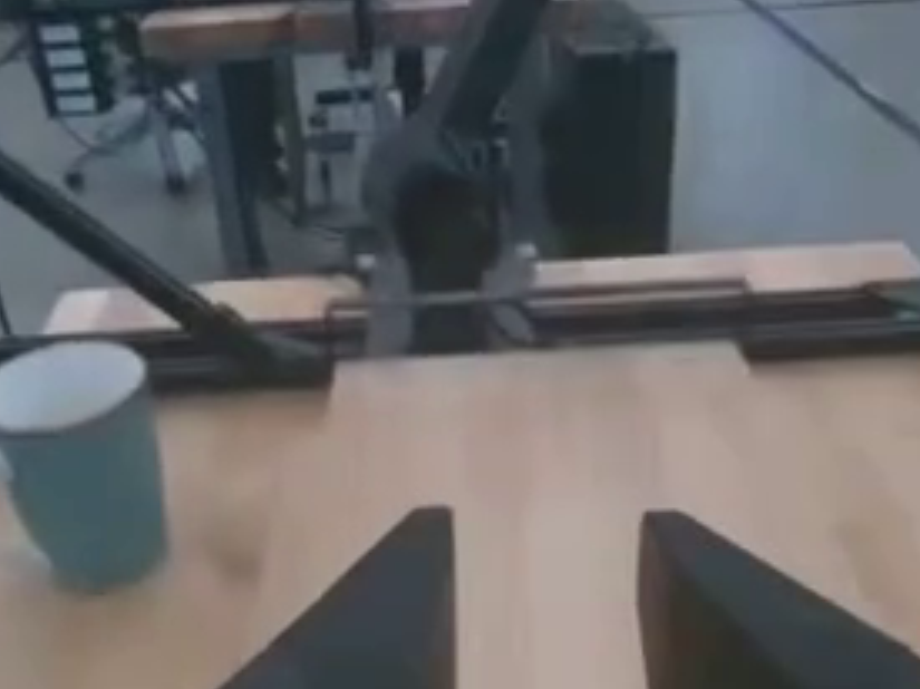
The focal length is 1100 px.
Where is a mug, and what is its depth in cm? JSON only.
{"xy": [61, 403], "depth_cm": 57.0}
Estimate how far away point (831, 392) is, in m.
0.743
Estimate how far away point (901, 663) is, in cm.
7.5
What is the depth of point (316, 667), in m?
0.074
